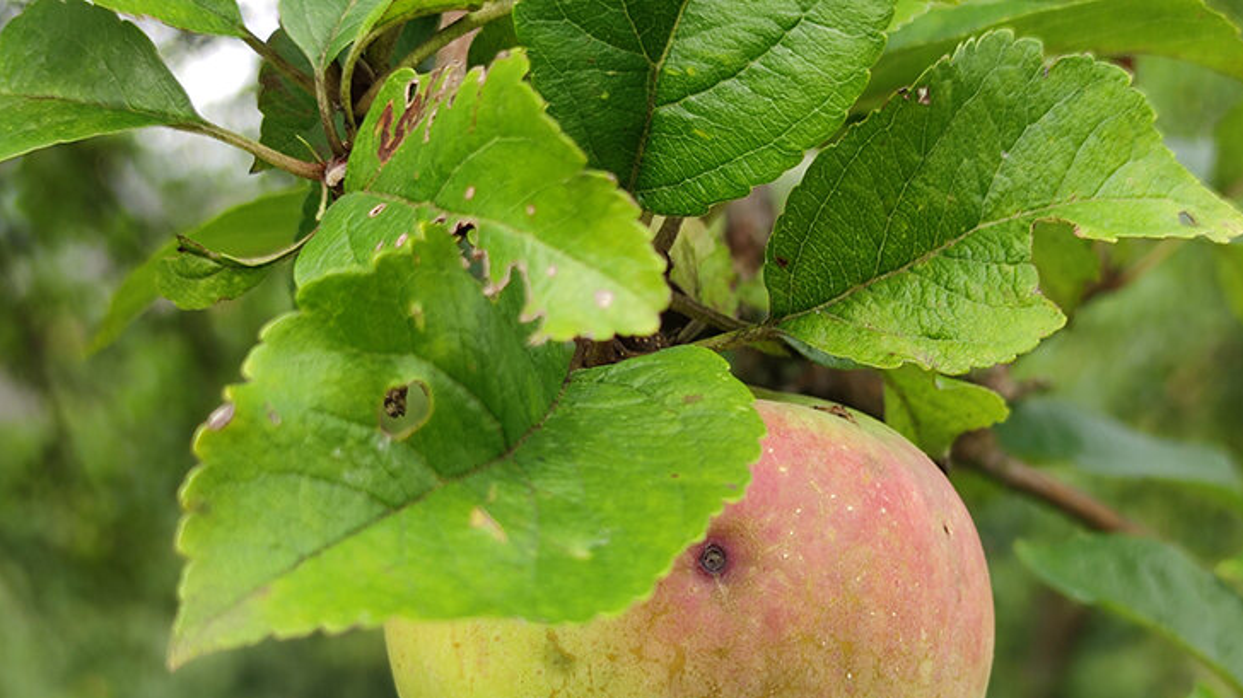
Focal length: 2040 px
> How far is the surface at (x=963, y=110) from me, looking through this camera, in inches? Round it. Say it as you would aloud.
Ten inches
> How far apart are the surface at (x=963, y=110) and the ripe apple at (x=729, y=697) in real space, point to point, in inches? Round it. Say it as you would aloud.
Three inches
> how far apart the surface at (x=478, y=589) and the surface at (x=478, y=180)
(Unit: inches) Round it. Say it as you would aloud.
Two inches
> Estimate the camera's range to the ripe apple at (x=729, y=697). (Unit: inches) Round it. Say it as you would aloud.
Ten inches
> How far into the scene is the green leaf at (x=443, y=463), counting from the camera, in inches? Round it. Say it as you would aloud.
Nine inches
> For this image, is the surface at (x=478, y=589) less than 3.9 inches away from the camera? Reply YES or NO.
NO
